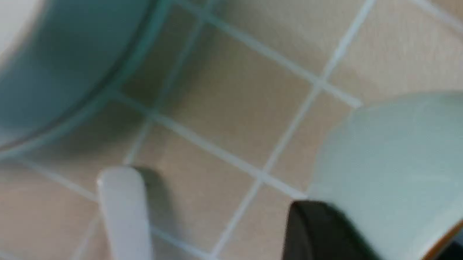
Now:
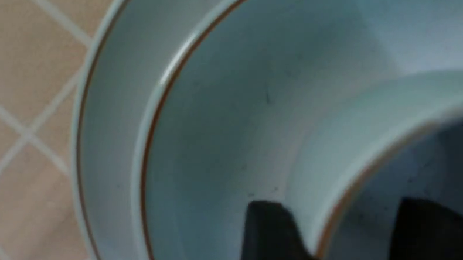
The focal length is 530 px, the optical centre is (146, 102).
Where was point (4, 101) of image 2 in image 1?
out of view
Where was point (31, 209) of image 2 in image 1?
out of view
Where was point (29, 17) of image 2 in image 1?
out of view
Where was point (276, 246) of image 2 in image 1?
on the gripper
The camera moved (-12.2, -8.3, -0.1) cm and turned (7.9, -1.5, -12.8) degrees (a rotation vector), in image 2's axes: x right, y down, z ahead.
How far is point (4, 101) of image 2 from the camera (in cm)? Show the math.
Same point in image 1: out of view, so can't triangulate
Estimated depth: about 18.9 cm
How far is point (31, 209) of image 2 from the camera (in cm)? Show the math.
Same point in image 1: out of view, so can't triangulate
Estimated depth: about 19.2 cm
